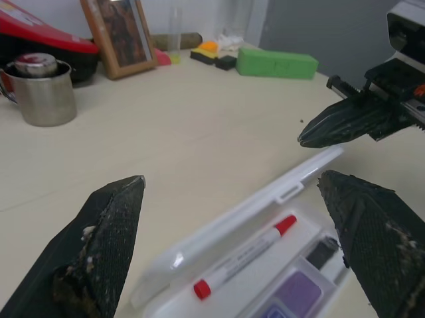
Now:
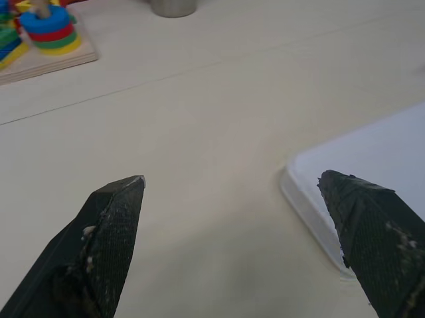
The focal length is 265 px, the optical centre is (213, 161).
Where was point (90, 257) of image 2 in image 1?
on the gripper
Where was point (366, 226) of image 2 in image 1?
on the gripper
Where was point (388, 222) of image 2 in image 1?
on the gripper
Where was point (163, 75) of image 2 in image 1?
[19, 201]
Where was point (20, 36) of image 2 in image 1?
out of view
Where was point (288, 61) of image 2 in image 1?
[161, 172]
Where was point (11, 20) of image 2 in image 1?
out of view
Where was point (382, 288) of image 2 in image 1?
on the gripper
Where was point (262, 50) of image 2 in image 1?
[137, 161]
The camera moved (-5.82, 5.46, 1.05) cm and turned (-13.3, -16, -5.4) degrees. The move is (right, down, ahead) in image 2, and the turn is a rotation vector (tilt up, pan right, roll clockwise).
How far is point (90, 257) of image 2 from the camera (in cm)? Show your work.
Match in image 1: it moves with the camera, so can't triangulate
Depth by eye ≈ 5.9 cm
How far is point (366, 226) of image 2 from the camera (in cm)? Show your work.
Match in image 1: it moves with the camera, so can't triangulate
Depth by eye ≈ 7.3 cm
